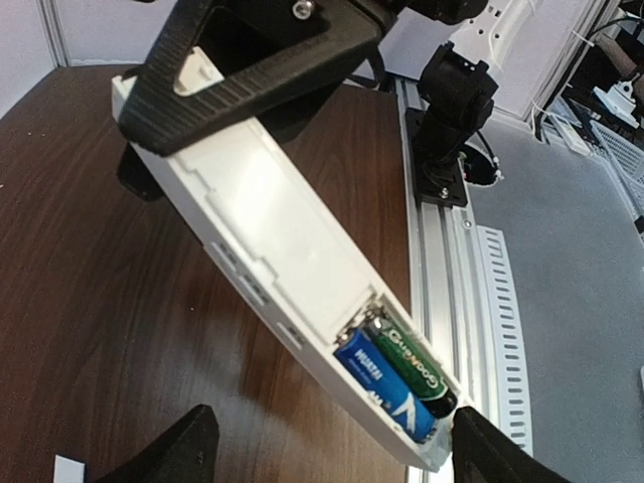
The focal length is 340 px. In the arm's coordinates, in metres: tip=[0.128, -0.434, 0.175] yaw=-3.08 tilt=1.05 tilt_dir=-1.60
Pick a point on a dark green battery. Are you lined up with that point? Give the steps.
Dark green battery: at (394, 344)
Spot straight below the gripper: (298, 446)
Gap right in the picture ≈ 0.013 m
Gap up in the picture ≈ 0.021 m
Picture right, in the arm's axes = (cos(yaw), sin(yaw)) = (cos(-3.08), sin(-3.08)) = (-0.998, -0.062)
Picture up, in the arm's axes = (-sin(yaw), cos(yaw)) = (0.062, -0.998)
Move = gap right × picture right + gap up × picture up = 0.013 × (-0.998, -0.062) + 0.021 × (0.062, -0.998) = (-0.012, -0.022) m
Target = tip + move = (0.128, -0.434) + (-0.012, -0.022) = (0.116, -0.456) m
Distance to move = √((-0.012)² + (-0.022)²) = 0.025 m
Lined up (within 0.02 m)? 0.025 ≥ 0.02, so no
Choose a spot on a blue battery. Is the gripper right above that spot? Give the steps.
Blue battery: at (358, 354)
Spot straight below the gripper: (298, 446)
Gap right in the picture ≈ 0.002 m
Gap up in the picture ≈ 0.017 m
Picture right, in the arm's axes = (cos(yaw), sin(yaw)) = (cos(-3.08), sin(-3.08)) = (-0.998, -0.062)
Picture up, in the arm's axes = (-sin(yaw), cos(yaw)) = (0.062, -0.998)
Move = gap right × picture right + gap up × picture up = 0.002 × (-0.998, -0.062) + 0.017 × (0.062, -0.998) = (-0.001, -0.017) m
Target = tip + move = (0.128, -0.434) + (-0.001, -0.017) = (0.127, -0.451) m
Distance to move = √((-0.001)² + (-0.017)²) = 0.017 m
Lined up (within 0.02 m)? 0.017 < 0.02, so yes
